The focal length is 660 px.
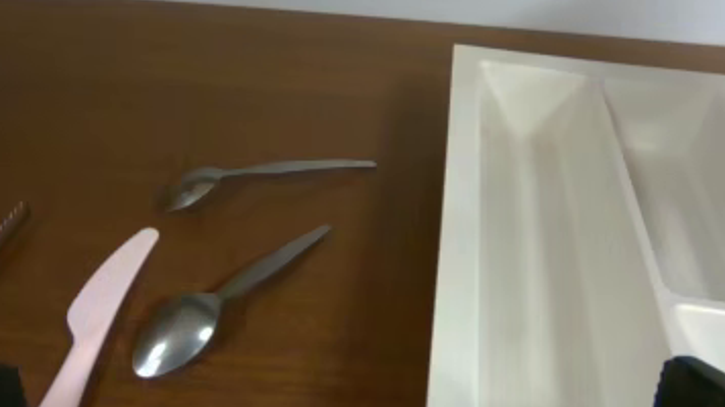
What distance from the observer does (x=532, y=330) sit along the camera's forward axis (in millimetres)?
323

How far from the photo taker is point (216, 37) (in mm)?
553

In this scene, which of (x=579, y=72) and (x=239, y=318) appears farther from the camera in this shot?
(x=579, y=72)

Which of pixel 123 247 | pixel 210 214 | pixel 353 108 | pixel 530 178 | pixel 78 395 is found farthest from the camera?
pixel 353 108

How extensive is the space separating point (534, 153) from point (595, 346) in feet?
0.532

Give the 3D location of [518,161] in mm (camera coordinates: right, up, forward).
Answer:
(101, 28, 434)

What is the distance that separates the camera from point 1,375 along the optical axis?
9.0cm

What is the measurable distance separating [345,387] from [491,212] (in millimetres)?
150

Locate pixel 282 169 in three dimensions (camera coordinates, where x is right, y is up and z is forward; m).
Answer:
(-0.050, 0.021, 0.406)

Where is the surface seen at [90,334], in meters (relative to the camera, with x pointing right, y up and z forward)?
(-0.123, -0.059, 0.300)

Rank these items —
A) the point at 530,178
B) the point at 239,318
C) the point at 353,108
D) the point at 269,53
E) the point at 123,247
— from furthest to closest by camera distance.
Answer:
the point at 269,53
the point at 353,108
the point at 530,178
the point at 123,247
the point at 239,318

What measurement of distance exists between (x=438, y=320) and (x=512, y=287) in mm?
100

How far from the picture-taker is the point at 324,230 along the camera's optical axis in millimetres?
366

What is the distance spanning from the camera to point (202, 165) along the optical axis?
41.0 centimetres

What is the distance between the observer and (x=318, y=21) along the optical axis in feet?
1.939

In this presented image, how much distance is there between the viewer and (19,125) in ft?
1.418

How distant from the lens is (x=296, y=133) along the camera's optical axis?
1.458ft

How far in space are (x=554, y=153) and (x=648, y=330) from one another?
180 mm

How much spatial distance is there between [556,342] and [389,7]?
1.256 feet

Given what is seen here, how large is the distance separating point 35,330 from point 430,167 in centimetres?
24.1

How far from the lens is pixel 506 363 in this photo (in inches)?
12.06

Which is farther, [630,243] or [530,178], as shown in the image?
[530,178]

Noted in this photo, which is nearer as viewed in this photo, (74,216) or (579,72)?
(74,216)
